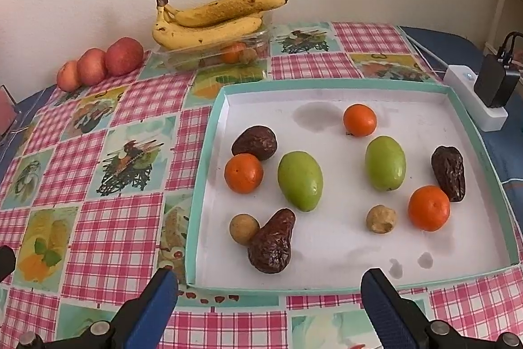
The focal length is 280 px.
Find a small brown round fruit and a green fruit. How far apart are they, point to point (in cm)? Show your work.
Small brown round fruit: pixel (242, 227), depth ~ 22.0 cm
Green fruit: pixel (299, 172), depth ~ 22.8 cm
Offset in the image plane ~ 6.5 cm
Depth offset = 22.8 - 22.0 = 0.8 cm
Total distance = sqrt(offset in the image plane**2 + depth offset**2) = sqrt(6.5**2 + 0.8**2) = 6.5 cm
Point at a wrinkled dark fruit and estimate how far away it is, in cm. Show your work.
Location: (269, 247)
Edges: (253, 237), (290, 242)
Size in the image = sqrt((290 - 253)**2 + (242 - 237)**2) = 37 px
Physical size ~ 2.8 cm
Distance = focal length * physical size / size in the image = 280 * 2.8 / 37 = 21.2 cm
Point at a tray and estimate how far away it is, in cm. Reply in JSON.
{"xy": [332, 245], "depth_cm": 22.5}
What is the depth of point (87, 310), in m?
0.217
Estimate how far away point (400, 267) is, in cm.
20.8
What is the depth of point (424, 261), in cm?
20.7
